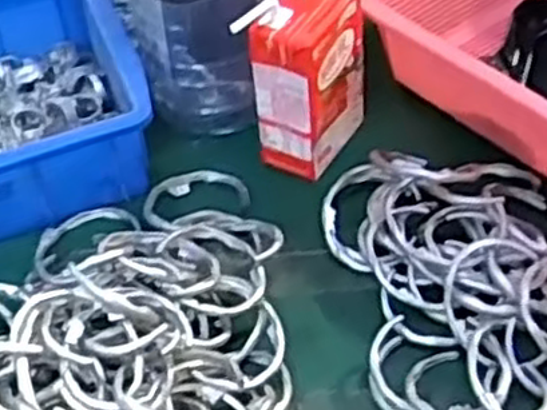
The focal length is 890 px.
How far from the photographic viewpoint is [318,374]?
46.5 centimetres

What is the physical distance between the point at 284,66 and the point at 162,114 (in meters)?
0.13

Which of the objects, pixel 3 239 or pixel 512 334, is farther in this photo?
pixel 3 239

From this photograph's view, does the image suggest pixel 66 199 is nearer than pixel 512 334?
No

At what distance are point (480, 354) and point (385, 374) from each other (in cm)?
4.9

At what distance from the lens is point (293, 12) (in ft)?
1.63

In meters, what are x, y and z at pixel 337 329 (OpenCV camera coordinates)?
(0.034, 0.067, 0.486)

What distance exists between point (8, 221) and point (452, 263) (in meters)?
0.26

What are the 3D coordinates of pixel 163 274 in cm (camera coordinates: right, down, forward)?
(-5.7, 3.6, 45.9)

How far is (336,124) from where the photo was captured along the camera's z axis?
55.2 centimetres

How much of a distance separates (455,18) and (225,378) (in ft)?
1.05

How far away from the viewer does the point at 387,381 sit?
459mm

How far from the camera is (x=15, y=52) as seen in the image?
0.63 meters

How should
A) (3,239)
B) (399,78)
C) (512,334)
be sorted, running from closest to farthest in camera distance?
(512,334) < (3,239) < (399,78)

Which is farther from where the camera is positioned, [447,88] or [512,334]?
[447,88]

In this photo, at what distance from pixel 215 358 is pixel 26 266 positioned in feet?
0.46

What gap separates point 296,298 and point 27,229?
0.551 ft

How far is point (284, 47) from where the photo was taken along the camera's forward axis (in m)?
0.48

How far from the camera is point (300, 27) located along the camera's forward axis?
484mm

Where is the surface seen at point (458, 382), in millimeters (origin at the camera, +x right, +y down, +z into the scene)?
(91, 88, 454)

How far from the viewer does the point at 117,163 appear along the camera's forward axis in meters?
0.54

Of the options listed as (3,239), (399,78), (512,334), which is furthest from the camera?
(399,78)

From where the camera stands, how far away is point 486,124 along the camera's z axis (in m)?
0.54
